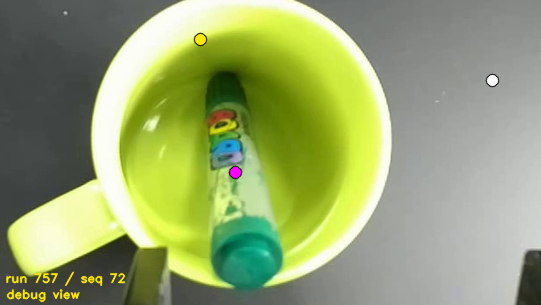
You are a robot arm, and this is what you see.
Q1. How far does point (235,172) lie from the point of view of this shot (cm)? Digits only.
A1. 19.2

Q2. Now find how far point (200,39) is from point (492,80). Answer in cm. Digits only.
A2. 16.1

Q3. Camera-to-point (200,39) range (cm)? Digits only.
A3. 20.7

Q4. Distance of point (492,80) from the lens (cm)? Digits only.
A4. 30.9

